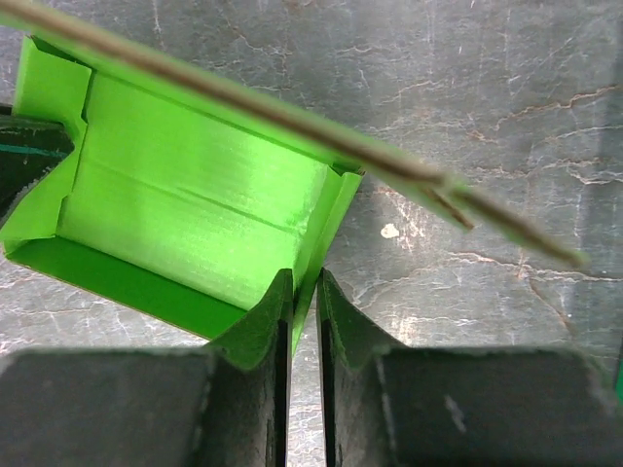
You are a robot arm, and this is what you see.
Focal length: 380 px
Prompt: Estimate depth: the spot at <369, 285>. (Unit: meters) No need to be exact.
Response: 0.16 m

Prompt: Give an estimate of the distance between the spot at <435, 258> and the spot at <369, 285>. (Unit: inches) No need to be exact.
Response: 1 in

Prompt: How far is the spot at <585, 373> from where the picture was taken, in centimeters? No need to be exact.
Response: 3 cm

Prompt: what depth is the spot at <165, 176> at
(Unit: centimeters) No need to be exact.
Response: 16 cm

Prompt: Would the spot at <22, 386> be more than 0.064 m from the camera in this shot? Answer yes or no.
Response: no

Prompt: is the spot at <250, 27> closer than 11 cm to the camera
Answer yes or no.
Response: no

